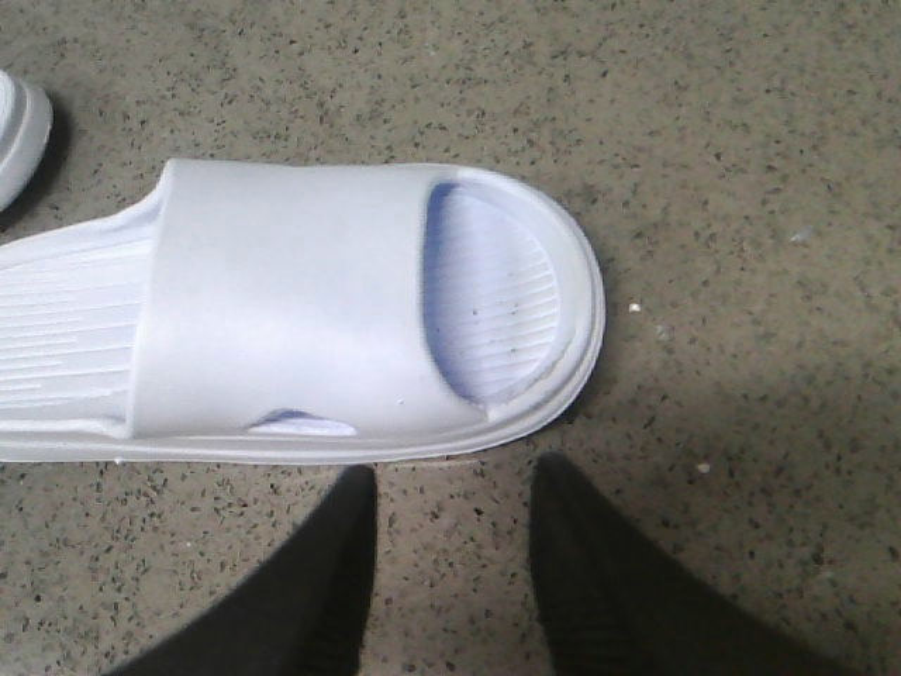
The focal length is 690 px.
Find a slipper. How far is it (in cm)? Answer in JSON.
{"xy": [263, 313], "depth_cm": 18.5}
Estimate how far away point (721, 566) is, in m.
0.183
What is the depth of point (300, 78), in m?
0.288
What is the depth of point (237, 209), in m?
0.199
